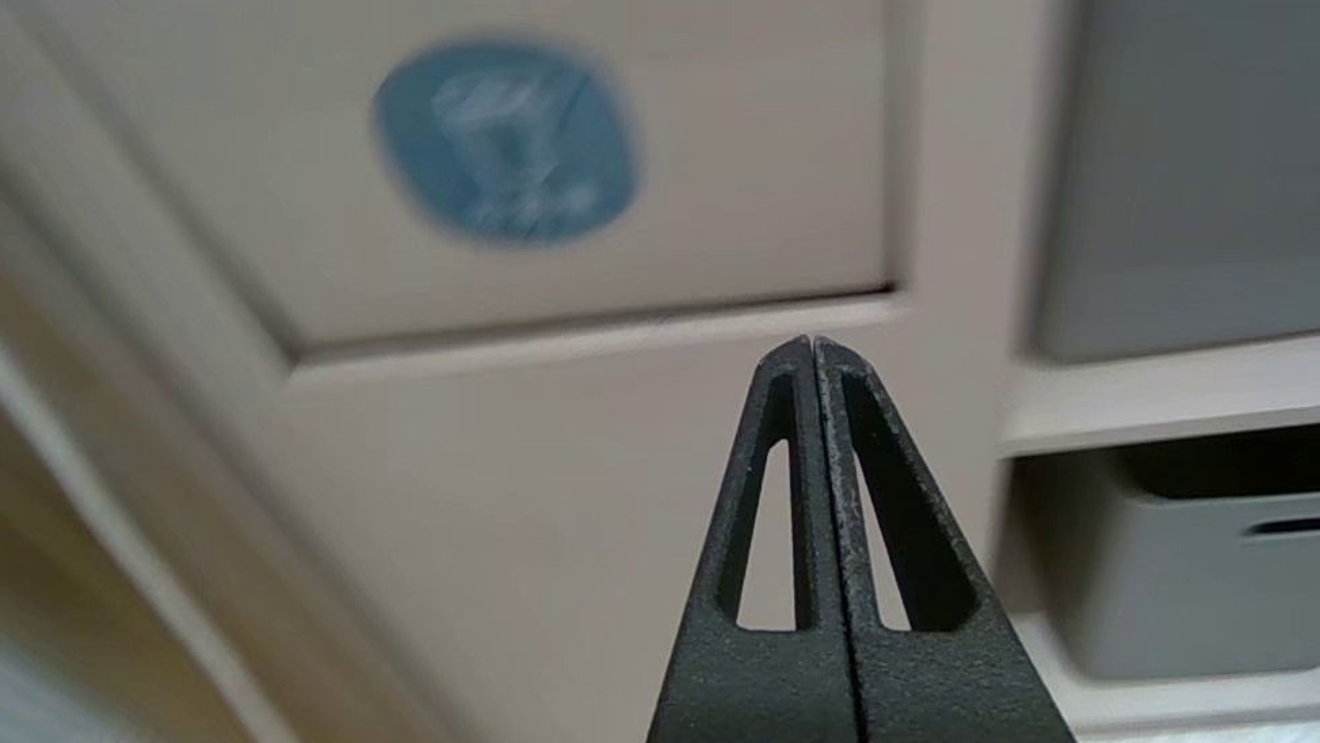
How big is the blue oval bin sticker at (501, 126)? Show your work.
Physical size ~ 9.2 cm
Edges: (463, 40), (553, 243)
Size in the image = sqrt((553 - 463)**2 + (243 - 40)**2) = 222 px
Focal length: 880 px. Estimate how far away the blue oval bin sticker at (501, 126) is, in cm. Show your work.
Distance = focal length * physical size / size in the image = 880 * 9.2 / 222 = 36.5 cm
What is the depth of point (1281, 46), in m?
0.37
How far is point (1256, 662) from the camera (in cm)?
75.5
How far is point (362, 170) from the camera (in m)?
0.35
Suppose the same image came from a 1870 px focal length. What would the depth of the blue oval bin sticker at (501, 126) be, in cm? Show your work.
Distance = focal length * physical size / size in the image = 1870 * 9.2 / 222 = 77.5 cm
